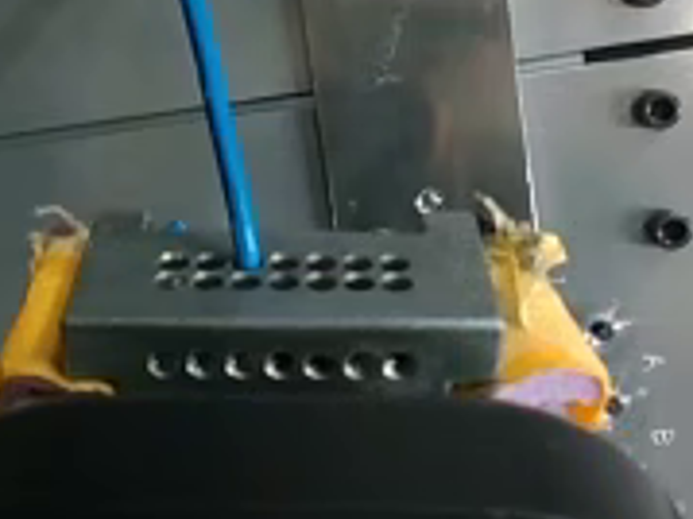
Report the depth value at point 478,114.
A) 0.547 meters
B) 0.308 meters
B
Under 0.1 meters from the camera, point 687,451?
A) Yes
B) No
B
Tell me if point 385,137 is beyond 0.4 meters from the camera.
A) Yes
B) No
B
How long would a straight line from point 598,44 to point 385,137 be?
A) 0.021 meters
B) 0.101 meters
C) 0.060 meters
D) 0.036 meters
C
If I'm looking through this camera, how far away is point 582,203?
A) 0.315 meters
B) 0.570 meters
C) 0.174 meters
D) 1.031 meters
A
0.7 meters — is point 644,323 closer than that to the camera?
A) Yes
B) No
A
